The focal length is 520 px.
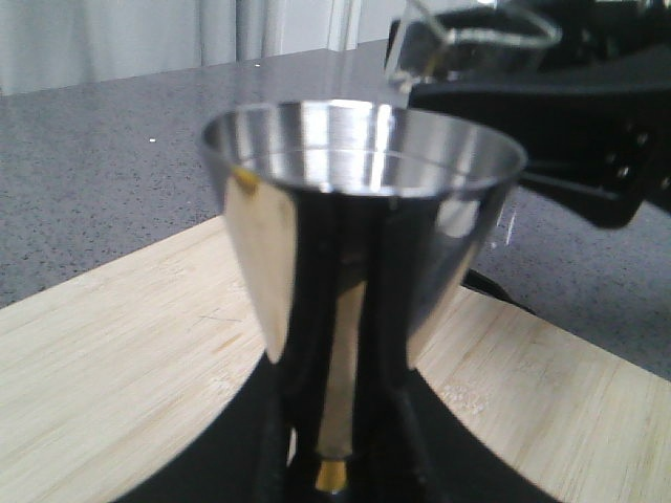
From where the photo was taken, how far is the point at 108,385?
0.214 meters

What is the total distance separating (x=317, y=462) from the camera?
0.228ft

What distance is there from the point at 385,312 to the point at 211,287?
0.724 feet

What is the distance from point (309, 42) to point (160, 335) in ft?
2.247

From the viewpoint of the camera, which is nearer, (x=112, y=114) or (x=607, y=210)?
(x=607, y=210)

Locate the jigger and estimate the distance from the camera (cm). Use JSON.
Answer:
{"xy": [362, 241], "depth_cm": 5.9}

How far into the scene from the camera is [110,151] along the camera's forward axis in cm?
43.1

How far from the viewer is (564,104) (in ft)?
0.456

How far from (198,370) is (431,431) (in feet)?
0.573

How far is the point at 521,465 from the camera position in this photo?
0.208 metres

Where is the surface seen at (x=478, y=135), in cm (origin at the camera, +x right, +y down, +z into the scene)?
(2.8, -1.8, 10.1)

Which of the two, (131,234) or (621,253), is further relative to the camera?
(621,253)

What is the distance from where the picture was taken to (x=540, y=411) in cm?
23.2

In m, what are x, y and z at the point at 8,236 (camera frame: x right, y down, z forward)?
(-0.198, 0.004, 0.316)

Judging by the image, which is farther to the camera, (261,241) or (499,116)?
(499,116)

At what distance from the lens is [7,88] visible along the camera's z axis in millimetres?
504

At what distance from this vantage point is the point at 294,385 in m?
0.078
